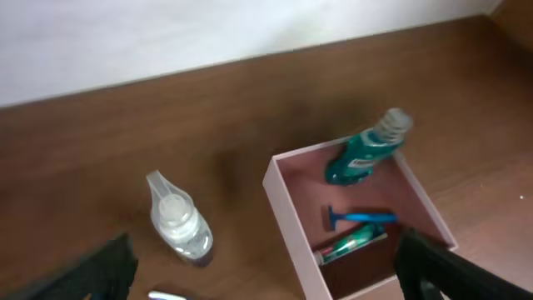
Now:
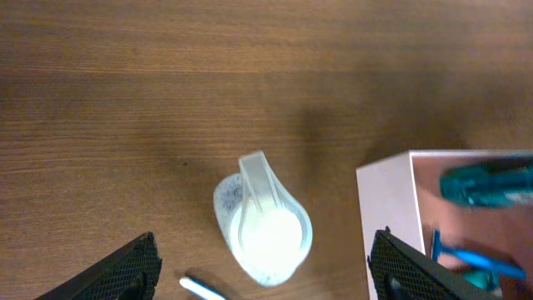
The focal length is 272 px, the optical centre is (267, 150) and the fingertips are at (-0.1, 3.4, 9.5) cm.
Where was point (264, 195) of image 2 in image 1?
[165, 194]
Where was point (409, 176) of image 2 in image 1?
[276, 171]
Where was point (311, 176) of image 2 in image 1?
[231, 196]
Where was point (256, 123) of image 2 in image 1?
[184, 173]
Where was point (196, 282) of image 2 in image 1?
[162, 293]
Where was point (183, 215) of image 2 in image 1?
[144, 250]
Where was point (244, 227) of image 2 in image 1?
[160, 213]
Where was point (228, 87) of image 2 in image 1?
[160, 153]
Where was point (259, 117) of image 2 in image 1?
[185, 168]
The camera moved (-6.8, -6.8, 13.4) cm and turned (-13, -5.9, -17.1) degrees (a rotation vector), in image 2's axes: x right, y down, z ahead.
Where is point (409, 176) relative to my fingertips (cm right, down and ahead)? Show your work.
In image 1: (276, 171)
Lens distortion: small
Corrected for the turn = (276, 171) rotated by (13, 5.9, 17.1) degrees = (307, 116)
Disparity in x = 307 − 409 = -102 px
Pixels from centre = 307 − 267 = 40 px
Depth = (focal length × move right − pixels from centre × move ahead) / disparity = (272 × (-6.8) − 40 × 13.4) / (-102) = (-1849.6 − 536) / (-102) = -2385.6 / (-102) = 23.4 cm
Right of the camera = (x − centre x) × depth / focal length = (409 − 267) × 23.4 / 272 = 12.2 cm
Down from the camera = (y − centre y) × depth / focal length = (176 − 150) × 23.4 / 272 = 2.2 cm
Offset = (right, down, depth) − fingertips = (12.2, 2.2, 23.4) − (-0.1, 3.4, 9.5) = (12.3, -1.2, 13.9) cm
Would the fingertips close on that exact spot? no
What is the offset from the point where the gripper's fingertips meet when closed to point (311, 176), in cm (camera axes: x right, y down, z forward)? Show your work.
In image 1: (231, 196)
Lens distortion: small
Corrected for the turn = (231, 196) rotated by (13, 5.9, 17.1) degrees = (257, 126)
Disparity in x = 257 − 311 = -54 px
Pixels from centre = 257 − 267 = -10 px
Depth = (focal length × move right − pixels from centre × move ahead) / disparity = (272 × (-6.8) − (-10) × 13.4) / (-54) = (-1849.6 − (-134)) / (-54) = -1715.6 / (-54) = 31.8 cm
Right of the camera = (x − centre x) × depth / focal length = (311 − 267) × 31.8 / 272 = 5.1 cm
Down from the camera = (y − centre y) × depth / focal length = (176 − 150) × 31.8 / 272 = 3.0 cm
Offset = (right, down, depth) − fingertips = (5.1, 3.0, 31.8) − (-0.1, 3.4, 9.5) = (5.2, -0.4, 22.3) cm
Would the fingertips close on that exact spot? no
